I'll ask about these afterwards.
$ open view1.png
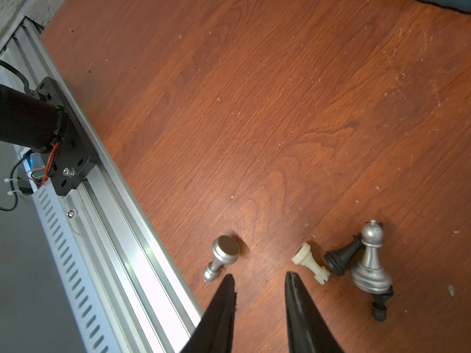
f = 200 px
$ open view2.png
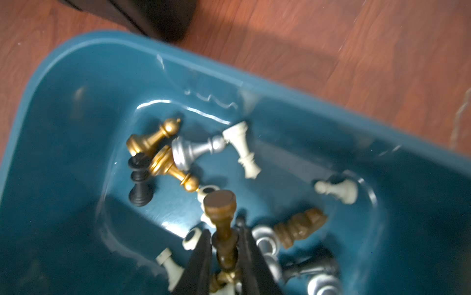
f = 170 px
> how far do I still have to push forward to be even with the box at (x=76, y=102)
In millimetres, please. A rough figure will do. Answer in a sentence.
The remaining forward travel before the fingers are even with the box at (x=76, y=102) is 40 mm.
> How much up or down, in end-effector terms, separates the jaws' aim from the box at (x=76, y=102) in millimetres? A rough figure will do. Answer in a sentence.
Relative to where the jaws point in the wrist view, the box at (x=76, y=102) is 64 mm up.
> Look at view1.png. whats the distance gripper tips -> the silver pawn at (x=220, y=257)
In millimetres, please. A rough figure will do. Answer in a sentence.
Measured at the fingertips, my distance to the silver pawn at (x=220, y=257) is 77 mm.
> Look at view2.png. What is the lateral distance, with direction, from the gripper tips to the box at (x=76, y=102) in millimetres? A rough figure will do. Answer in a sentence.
The lateral shift required before the jaws line up with the box at (x=76, y=102) is 96 mm to the left.
